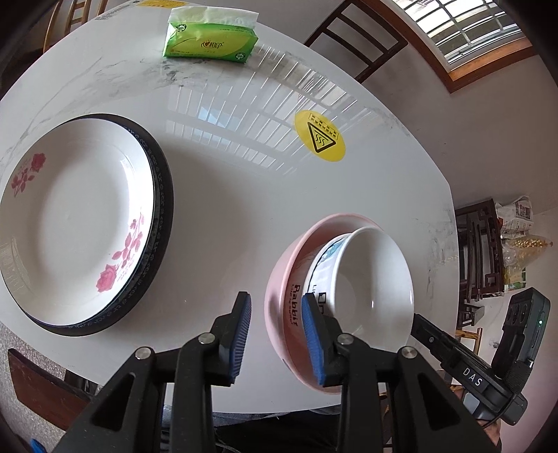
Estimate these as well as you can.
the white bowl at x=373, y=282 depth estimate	0.180 meters.
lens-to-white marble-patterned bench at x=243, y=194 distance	0.216 meters.
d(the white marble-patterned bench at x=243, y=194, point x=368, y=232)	0.128 meters.
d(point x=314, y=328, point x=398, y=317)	0.129 meters.
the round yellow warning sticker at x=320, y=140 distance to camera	0.291 meters.
